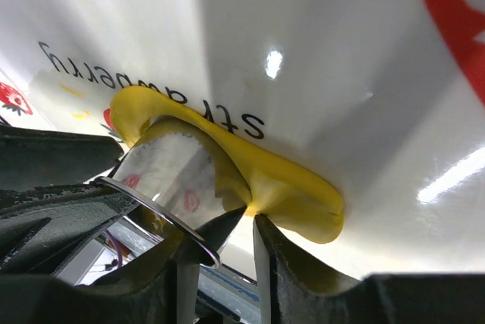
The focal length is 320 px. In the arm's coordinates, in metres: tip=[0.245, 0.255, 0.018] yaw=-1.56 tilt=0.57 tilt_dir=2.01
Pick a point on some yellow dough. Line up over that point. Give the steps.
Yellow dough: at (296, 197)
Spot straight below the gripper: (240, 197)
Offset right in the picture ≈ 0.024 m
Offset up in the picture ≈ 0.038 m
Picture right, in the arm's axes = (cos(yaw), sin(yaw)) = (cos(-1.56), sin(-1.56)) = (0.011, -1.000)
Picture up, in the arm's axes = (-sin(yaw), cos(yaw)) = (1.000, 0.011)
Move = offset right · picture right + offset up · picture up = 0.024 · (0.011, -1.000) + 0.038 · (1.000, 0.011) = (0.038, -0.024) m
Goal = tip + move = (0.245, 0.255) + (0.038, -0.024) = (0.283, 0.231) m
Distance to move = √(0.038² + (-0.024)²) = 0.045 m
Lined up to begin with (within 0.02 m)? 0.045 ≥ 0.02, so no
